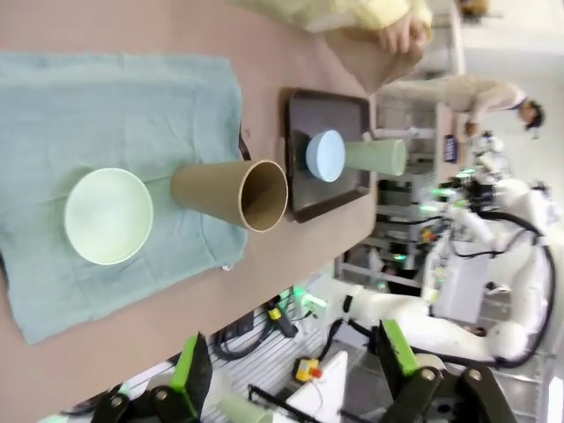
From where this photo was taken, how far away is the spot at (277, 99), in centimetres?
Maybe 65.0 centimetres.
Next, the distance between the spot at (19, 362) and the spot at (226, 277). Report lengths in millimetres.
Around 416 millimetres.
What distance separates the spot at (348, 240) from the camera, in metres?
0.975 metres from the camera.
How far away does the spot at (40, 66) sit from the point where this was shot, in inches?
It's roughly 10.5 inches from the lens.
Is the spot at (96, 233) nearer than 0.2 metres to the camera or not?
No.
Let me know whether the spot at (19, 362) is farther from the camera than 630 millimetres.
No.
